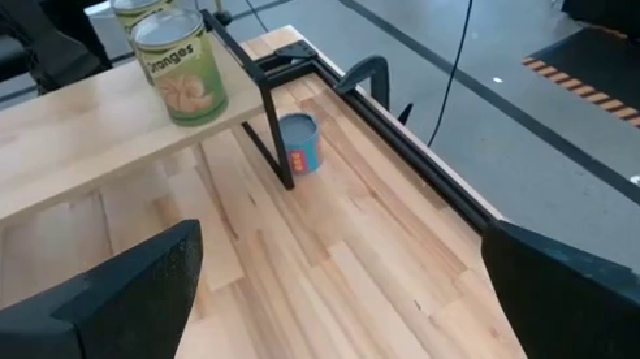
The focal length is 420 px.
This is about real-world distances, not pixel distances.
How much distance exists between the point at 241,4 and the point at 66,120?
105.69 inches

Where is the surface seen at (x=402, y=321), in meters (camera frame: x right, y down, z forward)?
(0.082, 0.142, 0.430)

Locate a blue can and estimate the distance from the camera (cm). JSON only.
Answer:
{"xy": [301, 143], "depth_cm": 53.9}

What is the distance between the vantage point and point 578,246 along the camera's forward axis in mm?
1438

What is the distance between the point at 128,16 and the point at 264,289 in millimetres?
328

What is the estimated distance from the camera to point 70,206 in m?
0.586

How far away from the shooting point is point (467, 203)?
19.80 inches

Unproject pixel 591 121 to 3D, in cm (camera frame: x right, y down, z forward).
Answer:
(115.5, -24.8, 181.3)

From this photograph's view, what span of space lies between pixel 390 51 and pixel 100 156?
6.903 feet

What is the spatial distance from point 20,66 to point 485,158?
157.5 cm

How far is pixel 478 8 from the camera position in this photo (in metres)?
2.532

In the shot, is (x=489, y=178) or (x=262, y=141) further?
(x=489, y=178)

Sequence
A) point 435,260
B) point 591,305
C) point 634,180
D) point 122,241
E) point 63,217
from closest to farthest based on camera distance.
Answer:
point 591,305 < point 435,260 < point 122,241 < point 63,217 < point 634,180

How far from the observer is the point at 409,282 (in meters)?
0.457

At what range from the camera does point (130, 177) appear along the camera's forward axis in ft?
2.004

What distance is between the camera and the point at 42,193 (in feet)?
1.309

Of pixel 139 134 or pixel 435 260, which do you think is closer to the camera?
pixel 139 134

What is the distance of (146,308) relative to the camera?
0.076 m
